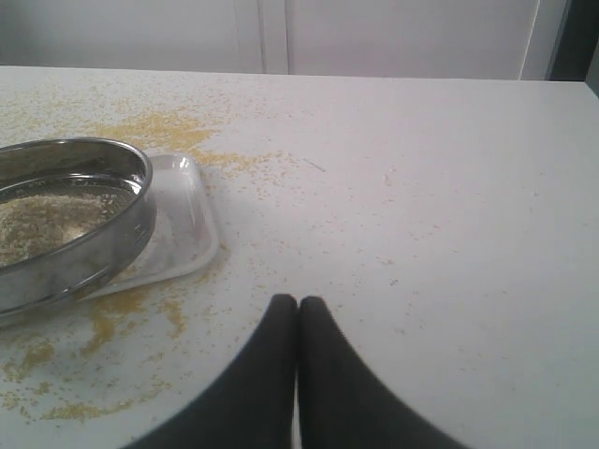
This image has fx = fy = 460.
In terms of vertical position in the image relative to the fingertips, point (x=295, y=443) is further down.
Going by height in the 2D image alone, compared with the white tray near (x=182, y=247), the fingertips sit lower.
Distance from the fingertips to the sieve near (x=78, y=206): 38 cm.
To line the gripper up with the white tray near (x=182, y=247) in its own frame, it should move 9 cm to the left and 10 cm down.
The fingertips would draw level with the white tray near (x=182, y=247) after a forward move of 25 cm.
